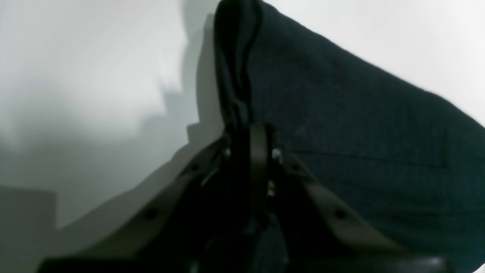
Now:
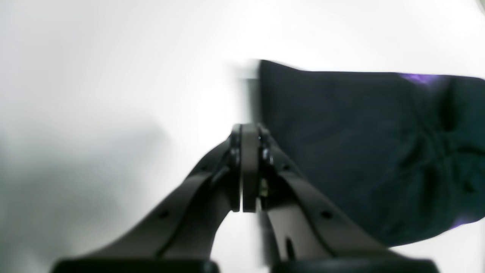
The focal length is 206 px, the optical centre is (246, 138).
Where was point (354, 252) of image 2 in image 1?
on the gripper
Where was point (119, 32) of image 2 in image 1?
out of view
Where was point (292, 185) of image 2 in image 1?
on the gripper
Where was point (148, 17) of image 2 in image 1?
out of view
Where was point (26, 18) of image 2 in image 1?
out of view
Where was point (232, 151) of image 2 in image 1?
on the gripper
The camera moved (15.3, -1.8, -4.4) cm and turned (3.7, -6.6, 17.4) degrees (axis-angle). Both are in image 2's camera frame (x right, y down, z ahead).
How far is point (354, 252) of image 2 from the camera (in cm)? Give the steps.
Match in image 1: it moves with the camera, so can't triangulate
Depth by eye: about 5.0 cm
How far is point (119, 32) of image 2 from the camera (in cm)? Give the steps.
Match in image 1: out of view, so can't triangulate
Depth by eye: about 18.5 cm
